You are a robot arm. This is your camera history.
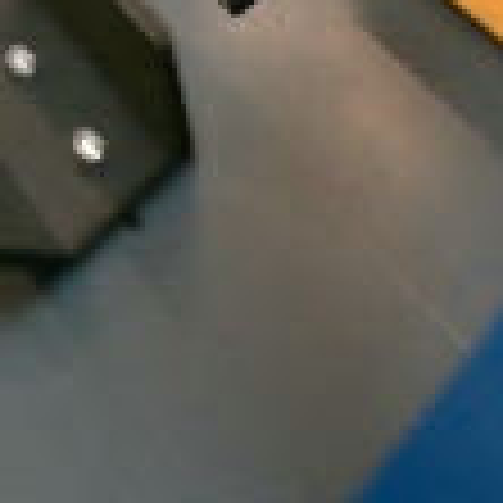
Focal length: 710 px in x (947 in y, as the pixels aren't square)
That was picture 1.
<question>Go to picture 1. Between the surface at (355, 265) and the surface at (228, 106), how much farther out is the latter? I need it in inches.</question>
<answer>by 1.6 in</answer>
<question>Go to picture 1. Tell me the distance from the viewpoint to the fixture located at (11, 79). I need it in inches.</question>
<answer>Maybe 12.1 in.</answer>
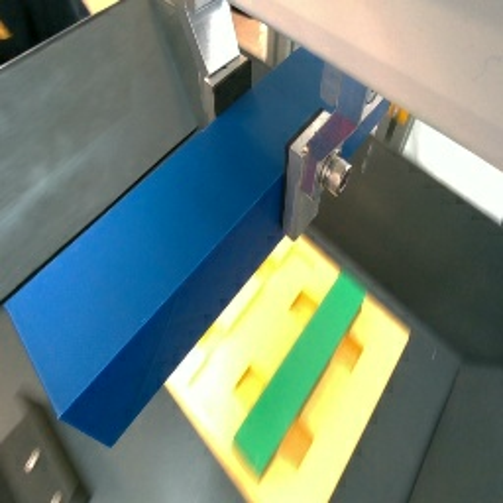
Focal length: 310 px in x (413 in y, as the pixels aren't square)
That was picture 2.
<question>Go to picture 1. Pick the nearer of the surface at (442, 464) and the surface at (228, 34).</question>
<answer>I'd say the surface at (442, 464).</answer>
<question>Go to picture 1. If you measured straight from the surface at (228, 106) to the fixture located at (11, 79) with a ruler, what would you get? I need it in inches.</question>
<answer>The distance is about 3.6 in.</answer>
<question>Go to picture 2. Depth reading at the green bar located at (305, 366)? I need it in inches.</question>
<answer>13.1 in from the camera.</answer>
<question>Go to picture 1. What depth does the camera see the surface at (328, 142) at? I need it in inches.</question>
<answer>The surface at (328, 142) sits about 11.1 in away.</answer>
